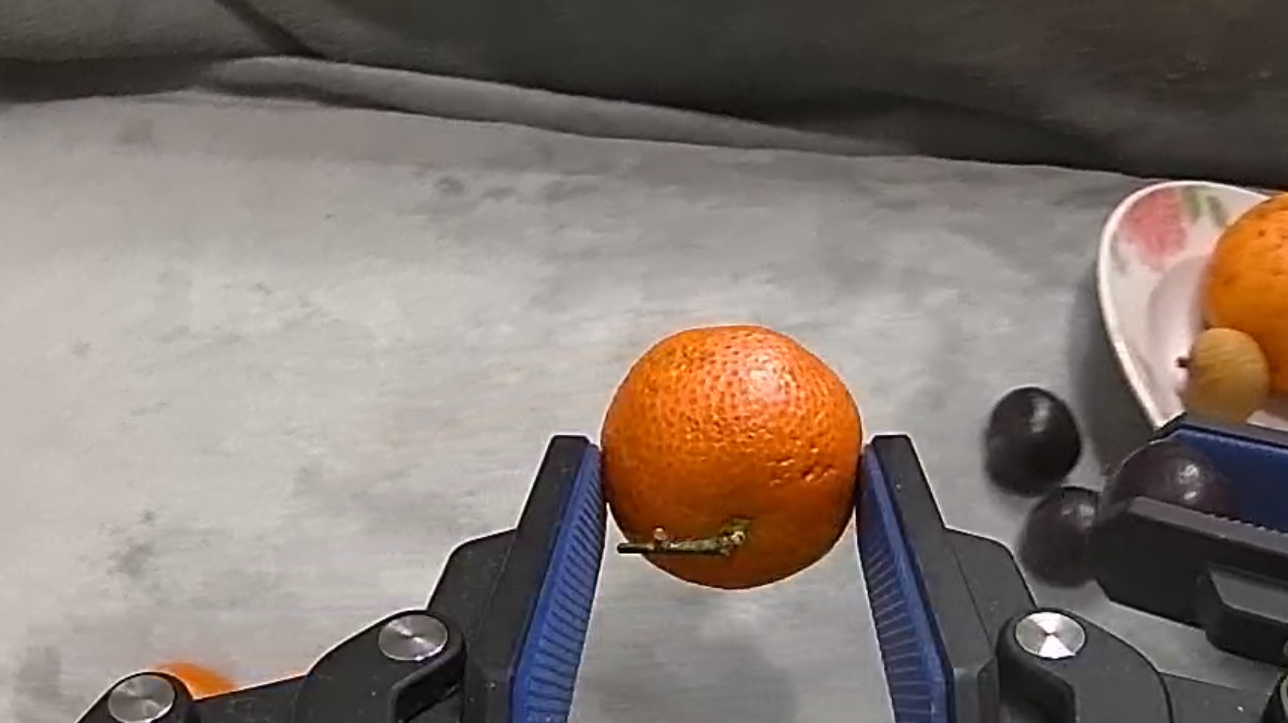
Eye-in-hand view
Q1. Jaw opening for the large orange at [728, 443]?
A1. 3.3 cm

